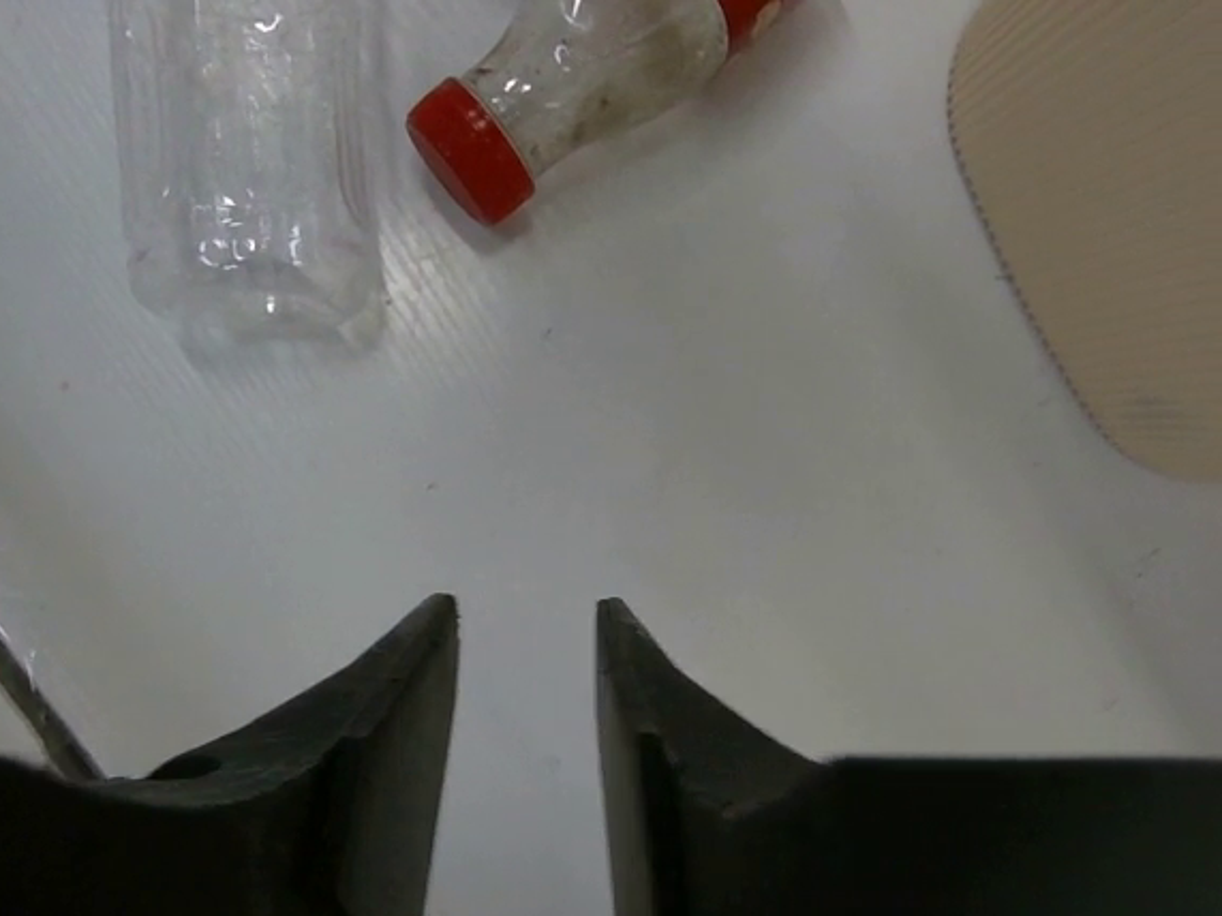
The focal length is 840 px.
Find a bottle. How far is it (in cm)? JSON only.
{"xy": [249, 219], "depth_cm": 25.9}
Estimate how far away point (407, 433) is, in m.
0.269
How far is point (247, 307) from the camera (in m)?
0.261
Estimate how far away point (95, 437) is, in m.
0.258
